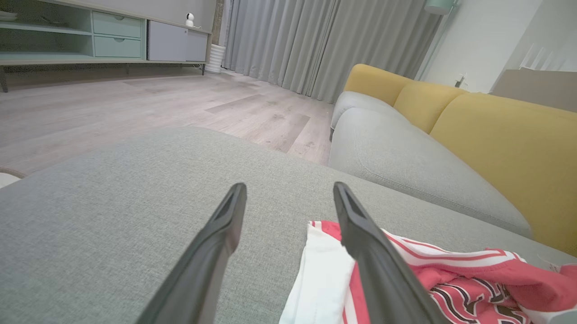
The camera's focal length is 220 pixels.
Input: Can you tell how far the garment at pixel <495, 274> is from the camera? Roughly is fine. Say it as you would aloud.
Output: twenty-one centimetres
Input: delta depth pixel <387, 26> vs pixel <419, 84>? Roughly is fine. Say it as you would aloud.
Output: ninety-four centimetres
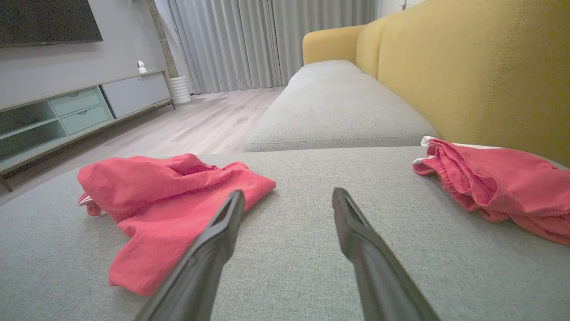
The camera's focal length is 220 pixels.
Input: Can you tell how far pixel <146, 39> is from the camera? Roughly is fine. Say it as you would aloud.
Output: two hundred seventy-nine centimetres
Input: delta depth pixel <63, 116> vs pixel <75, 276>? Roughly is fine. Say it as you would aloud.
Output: one hundred forty-one centimetres
